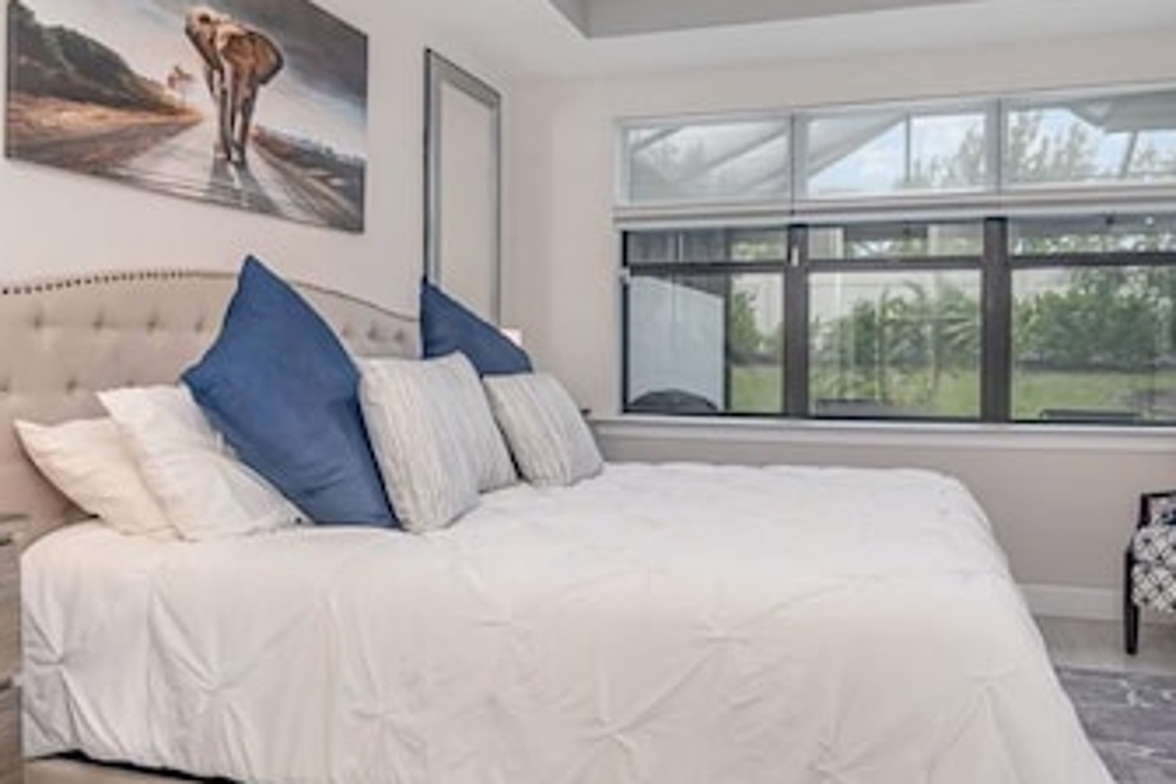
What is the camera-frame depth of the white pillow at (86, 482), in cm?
207.0
